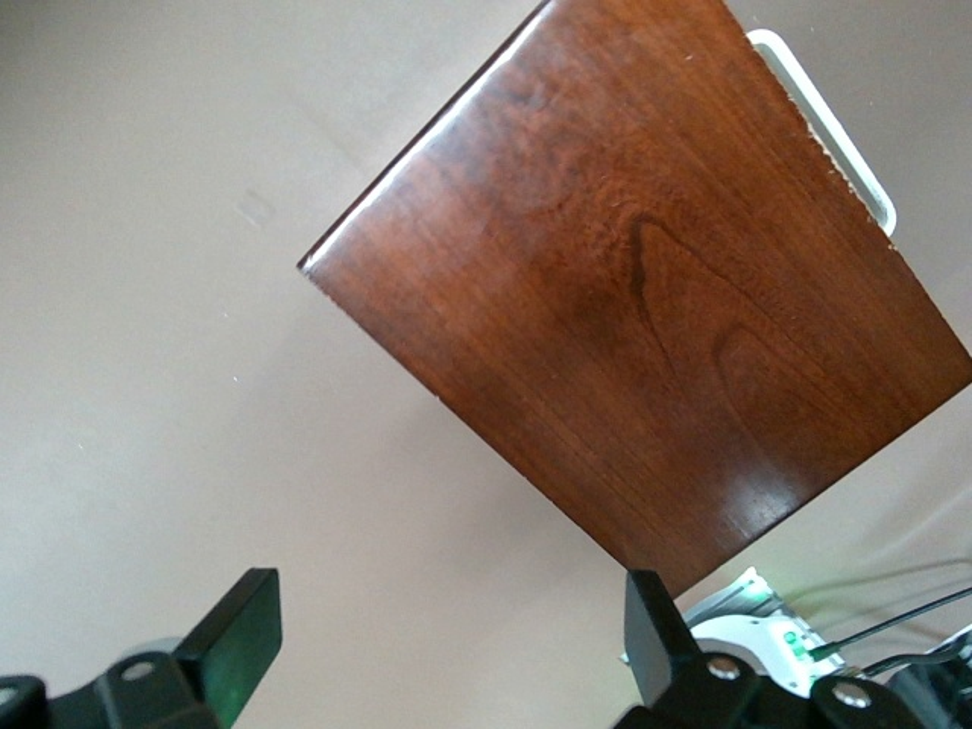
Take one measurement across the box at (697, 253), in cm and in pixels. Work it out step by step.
Actual size ~ 25.2 cm
Opposite edges: (504, 457), (811, 135)
Apparent size = sqrt((811 - 504)**2 + (457 - 135)**2) = 445 px
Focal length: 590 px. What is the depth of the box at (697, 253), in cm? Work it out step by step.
Distance = focal length * actual size / apparent size = 590 * 25.2 / 445 = 33.4 cm
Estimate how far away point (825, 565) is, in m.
0.669
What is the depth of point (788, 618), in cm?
68.1
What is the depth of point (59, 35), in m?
0.469
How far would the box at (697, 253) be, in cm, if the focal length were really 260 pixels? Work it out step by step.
Distance = focal length * actual size / apparent size = 260 * 25.2 / 445 = 14.7 cm
